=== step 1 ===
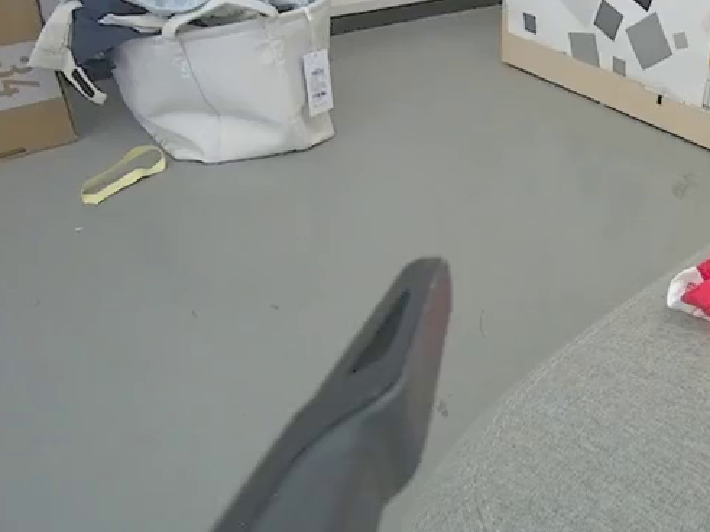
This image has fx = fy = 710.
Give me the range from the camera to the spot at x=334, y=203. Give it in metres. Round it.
The camera is 1.2 meters from the spot at x=334, y=203.
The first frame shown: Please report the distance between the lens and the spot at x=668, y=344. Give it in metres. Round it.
Maybe 0.3 meters.
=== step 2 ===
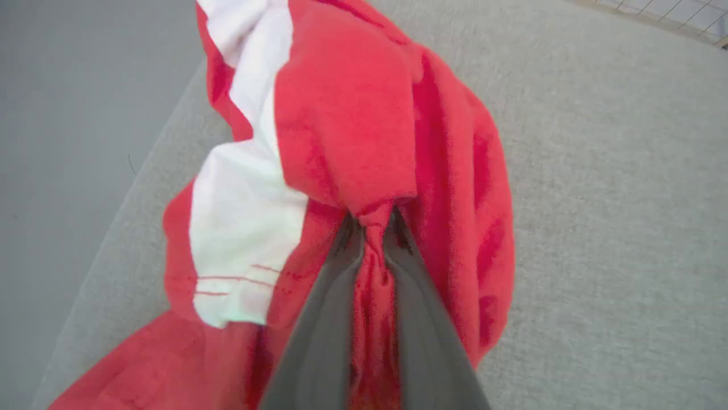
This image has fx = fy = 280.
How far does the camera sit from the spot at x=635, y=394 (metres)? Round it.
Around 0.1 meters.
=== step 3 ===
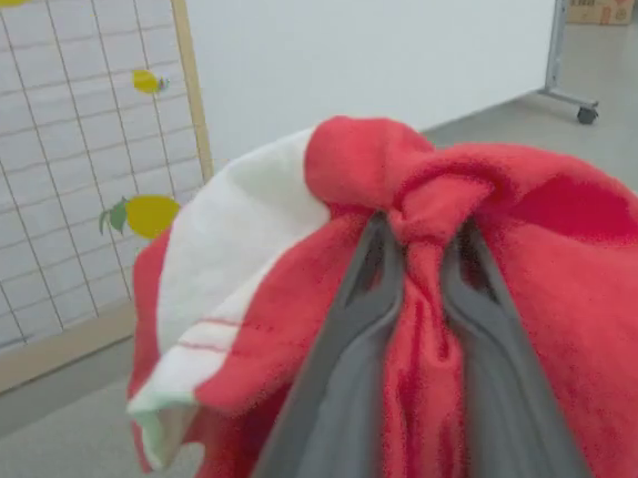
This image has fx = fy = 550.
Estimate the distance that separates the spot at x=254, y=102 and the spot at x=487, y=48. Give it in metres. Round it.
Straight line: 0.7 meters.
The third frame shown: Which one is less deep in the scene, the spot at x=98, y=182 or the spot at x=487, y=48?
The spot at x=98, y=182 is nearer the lens.
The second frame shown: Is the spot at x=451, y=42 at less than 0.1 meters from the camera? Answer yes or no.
no
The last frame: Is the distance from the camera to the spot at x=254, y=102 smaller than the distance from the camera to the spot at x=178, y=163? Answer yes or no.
no
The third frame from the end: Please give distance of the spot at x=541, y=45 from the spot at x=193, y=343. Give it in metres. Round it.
The distance is about 1.0 meters.
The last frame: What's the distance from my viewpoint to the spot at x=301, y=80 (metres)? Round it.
The camera is 1.1 meters from the spot at x=301, y=80.
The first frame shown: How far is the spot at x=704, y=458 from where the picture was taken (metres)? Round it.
Maybe 0.3 meters.
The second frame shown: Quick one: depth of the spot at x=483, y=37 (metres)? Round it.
0.2 meters or so.
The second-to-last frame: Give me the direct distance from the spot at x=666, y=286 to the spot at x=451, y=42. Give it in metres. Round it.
roughly 0.2 meters
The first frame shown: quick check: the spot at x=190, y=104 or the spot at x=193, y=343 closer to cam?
Should be the spot at x=193, y=343.
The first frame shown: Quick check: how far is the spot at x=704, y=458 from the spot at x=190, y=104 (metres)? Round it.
They're about 1.1 meters apart.
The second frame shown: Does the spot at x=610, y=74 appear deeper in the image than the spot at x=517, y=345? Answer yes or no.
yes
